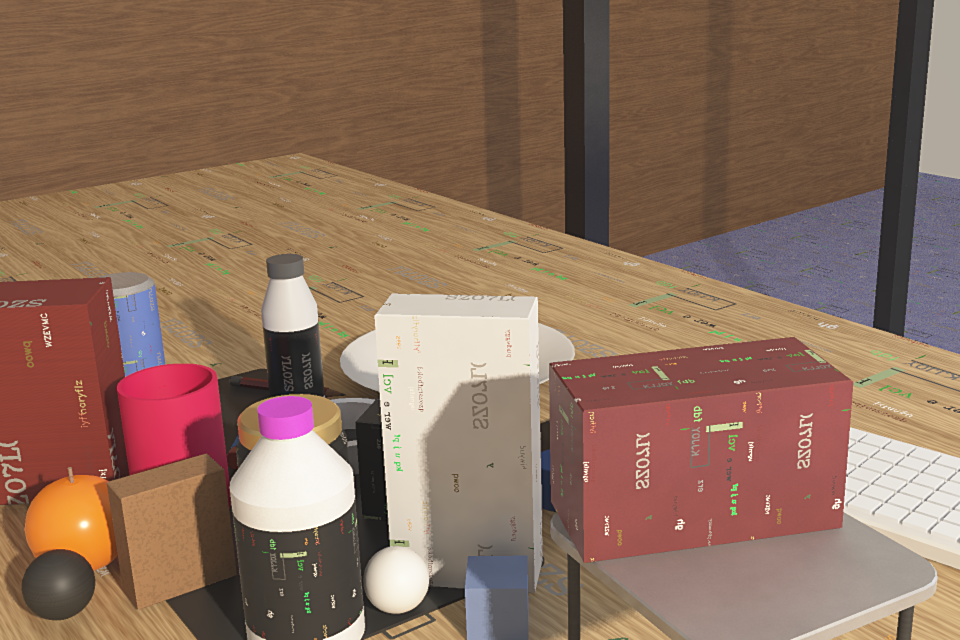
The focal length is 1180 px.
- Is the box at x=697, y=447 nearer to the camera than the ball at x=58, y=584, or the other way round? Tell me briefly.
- It looks like the box is nearer.
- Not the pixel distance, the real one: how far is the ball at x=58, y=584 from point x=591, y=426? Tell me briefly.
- That's roughly 36.4 centimeters.
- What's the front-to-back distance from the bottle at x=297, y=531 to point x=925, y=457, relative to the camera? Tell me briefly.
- 21.3 centimeters more distance.
